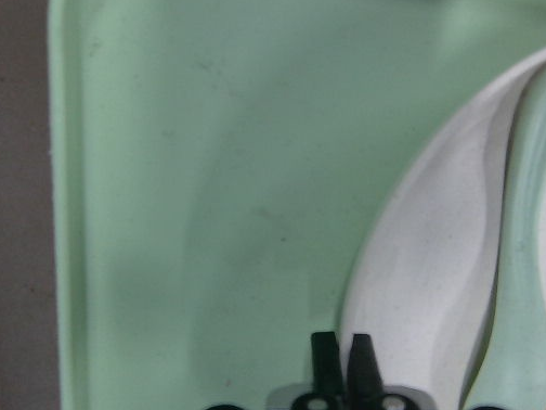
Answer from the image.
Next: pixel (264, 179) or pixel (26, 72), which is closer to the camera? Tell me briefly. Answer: Pixel (26, 72).
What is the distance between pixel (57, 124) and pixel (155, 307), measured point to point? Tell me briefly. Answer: Somewhere around 6.7 centimetres.
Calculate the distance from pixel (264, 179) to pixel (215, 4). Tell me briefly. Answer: Roughly 5.8 centimetres.
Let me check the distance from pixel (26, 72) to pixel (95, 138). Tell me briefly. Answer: approx 2.6 centimetres
